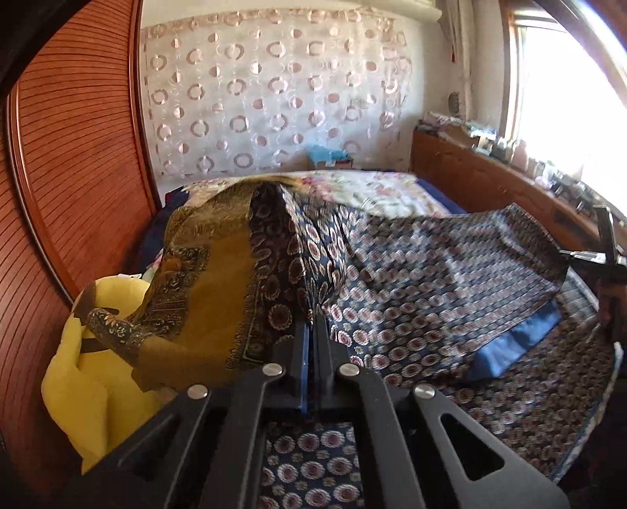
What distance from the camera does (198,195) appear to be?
1.028 m

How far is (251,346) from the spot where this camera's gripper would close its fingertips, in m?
0.043

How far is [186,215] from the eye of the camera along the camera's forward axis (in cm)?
29.4

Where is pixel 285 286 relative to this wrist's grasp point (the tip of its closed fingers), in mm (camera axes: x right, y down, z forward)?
(-17, -17, 21)

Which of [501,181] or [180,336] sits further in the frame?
[501,181]

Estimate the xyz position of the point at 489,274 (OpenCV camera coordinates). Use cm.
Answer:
(25.2, 2.3, 27.2)

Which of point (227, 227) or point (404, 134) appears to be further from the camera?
point (404, 134)

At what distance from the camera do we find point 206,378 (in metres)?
0.124

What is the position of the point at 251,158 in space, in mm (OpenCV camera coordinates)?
(-504, -840, 1842)

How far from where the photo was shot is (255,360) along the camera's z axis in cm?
13.2

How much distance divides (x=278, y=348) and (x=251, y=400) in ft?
0.103

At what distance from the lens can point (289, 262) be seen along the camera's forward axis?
0.157 meters

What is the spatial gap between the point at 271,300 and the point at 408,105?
91.74 inches

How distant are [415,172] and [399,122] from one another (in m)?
0.517

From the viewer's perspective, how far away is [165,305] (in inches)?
7.27

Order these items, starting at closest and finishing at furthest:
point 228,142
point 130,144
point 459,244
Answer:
point 459,244
point 130,144
point 228,142

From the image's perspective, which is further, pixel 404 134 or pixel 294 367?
pixel 404 134

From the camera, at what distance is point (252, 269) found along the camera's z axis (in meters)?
0.193

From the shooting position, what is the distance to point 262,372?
7.3 cm

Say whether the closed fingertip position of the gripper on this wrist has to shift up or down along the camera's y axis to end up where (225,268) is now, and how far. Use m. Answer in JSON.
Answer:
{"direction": "up", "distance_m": 0.026}

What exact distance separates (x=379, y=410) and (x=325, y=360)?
32mm

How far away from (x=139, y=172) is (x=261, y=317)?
1.087m

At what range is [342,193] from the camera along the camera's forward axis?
113.4cm

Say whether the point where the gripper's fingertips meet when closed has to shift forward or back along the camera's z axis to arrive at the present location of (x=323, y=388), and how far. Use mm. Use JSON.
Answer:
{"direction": "back", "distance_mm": 59}

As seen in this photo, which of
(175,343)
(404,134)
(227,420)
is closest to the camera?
(227,420)

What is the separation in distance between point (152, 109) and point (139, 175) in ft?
3.643

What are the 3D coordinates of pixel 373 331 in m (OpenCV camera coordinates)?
(0.055, 0.064, 0.201)
